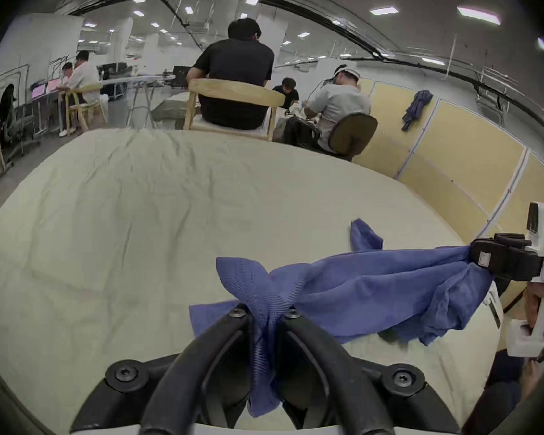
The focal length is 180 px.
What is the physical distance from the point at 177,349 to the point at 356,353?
0.223m

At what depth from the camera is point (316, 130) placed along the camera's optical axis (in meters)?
1.303

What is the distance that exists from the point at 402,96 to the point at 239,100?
1.896 meters

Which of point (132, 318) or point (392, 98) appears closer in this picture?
point (132, 318)

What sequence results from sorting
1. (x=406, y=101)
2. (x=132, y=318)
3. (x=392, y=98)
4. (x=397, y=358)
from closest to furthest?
(x=132, y=318) < (x=397, y=358) < (x=406, y=101) < (x=392, y=98)

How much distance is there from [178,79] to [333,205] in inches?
334.77

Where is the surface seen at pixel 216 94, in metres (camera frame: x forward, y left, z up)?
(0.711, 0.254, 0.572)

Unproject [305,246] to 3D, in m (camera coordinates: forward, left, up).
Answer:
(0.323, -0.059, -0.052)

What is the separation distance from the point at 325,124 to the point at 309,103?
8.64 inches

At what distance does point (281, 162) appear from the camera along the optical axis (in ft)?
1.987

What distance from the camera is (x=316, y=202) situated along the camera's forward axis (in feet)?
1.509

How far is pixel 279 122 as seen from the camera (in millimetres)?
1631

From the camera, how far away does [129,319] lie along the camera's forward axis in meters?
0.145

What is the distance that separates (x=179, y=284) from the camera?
20.2 centimetres

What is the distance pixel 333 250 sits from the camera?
33.8 cm

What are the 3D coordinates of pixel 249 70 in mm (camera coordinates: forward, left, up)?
(716, 104, 721)

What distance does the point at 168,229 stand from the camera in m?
0.261

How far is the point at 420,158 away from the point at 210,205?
6.108 feet

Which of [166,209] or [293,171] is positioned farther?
[293,171]

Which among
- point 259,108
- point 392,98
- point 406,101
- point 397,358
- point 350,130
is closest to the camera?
point 397,358

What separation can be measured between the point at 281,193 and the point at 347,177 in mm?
410

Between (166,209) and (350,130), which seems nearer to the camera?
(166,209)

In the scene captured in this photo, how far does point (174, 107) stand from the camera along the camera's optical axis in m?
1.263
